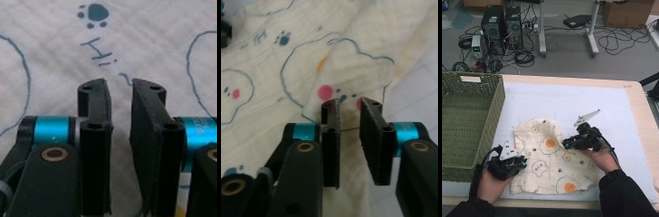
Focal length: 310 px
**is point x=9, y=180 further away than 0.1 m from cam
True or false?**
False

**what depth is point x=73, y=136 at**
0.078 m

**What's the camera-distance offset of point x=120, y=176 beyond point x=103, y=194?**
0.034 m

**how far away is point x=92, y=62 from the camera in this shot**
0.133 m

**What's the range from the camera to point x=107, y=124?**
0.075 m

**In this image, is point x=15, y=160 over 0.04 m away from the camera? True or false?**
True

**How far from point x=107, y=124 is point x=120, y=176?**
0.041 m

